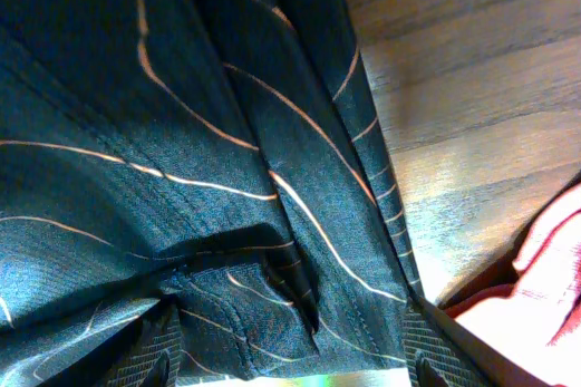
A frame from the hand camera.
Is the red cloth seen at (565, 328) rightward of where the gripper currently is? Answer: Yes
